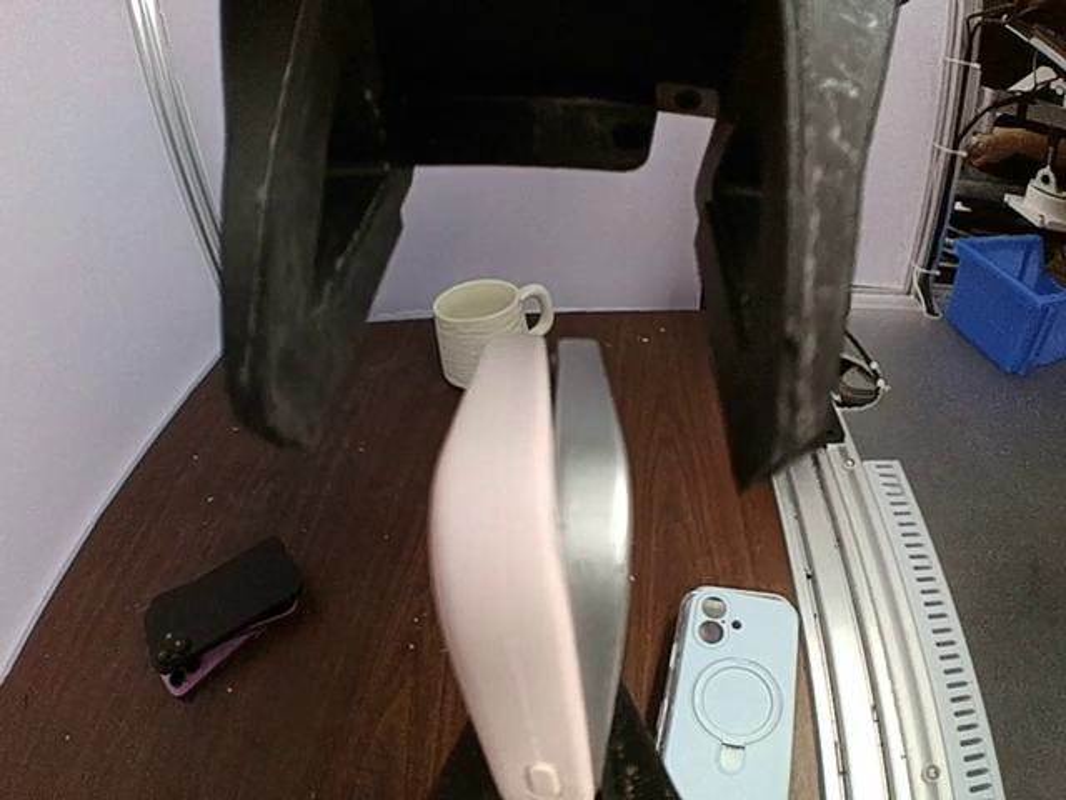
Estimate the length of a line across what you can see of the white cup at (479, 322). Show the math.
Real span ≈ 12.6 cm
Edges: (440, 349), (537, 284)
Span in the image = √((537 − 440)² + (349 − 284)²) = 117 px
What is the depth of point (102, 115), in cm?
48.4
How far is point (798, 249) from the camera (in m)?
0.053
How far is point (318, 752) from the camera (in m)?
0.308
